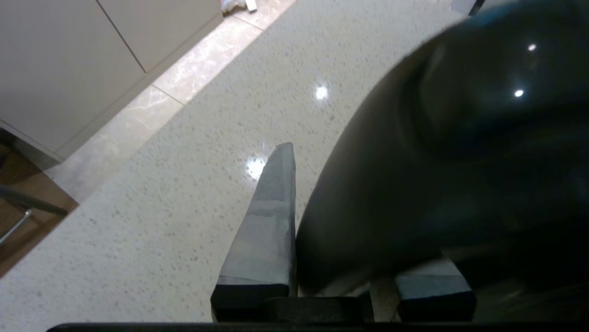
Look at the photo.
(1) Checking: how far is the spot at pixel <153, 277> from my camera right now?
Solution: 26.6 centimeters
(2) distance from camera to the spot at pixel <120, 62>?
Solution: 133.4 centimeters
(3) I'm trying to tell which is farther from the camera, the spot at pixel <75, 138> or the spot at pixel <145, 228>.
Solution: the spot at pixel <75, 138>
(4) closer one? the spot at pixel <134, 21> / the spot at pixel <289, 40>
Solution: the spot at pixel <289, 40>
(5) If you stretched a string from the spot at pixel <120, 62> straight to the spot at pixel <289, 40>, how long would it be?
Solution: 126.9 centimeters
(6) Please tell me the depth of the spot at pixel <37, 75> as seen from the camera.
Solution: 112.8 centimeters
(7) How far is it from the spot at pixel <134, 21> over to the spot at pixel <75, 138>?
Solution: 59.4 centimeters
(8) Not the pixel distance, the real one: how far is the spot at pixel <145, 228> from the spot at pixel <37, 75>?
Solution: 126.4 centimeters
